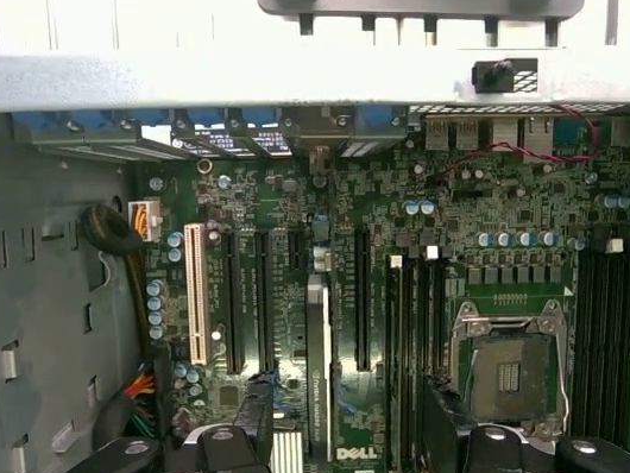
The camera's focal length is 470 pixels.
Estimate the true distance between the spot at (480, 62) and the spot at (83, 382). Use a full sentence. distance from the spot at (480, 62) to the spot at (83, 382) is roughly 225 millimeters
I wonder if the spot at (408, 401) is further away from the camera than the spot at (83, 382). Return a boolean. true
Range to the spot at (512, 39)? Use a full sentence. The spot at (512, 39) lies at roughly 300 millimeters from the camera.
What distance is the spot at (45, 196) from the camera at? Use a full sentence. The estimated depth of the spot at (45, 196) from the camera is 203 millimeters.
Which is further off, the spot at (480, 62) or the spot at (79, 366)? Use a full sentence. As for the spot at (480, 62) and the spot at (79, 366), the farther away is the spot at (79, 366).
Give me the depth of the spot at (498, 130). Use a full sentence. Measured from the camera, the spot at (498, 130) is 258 millimeters away.
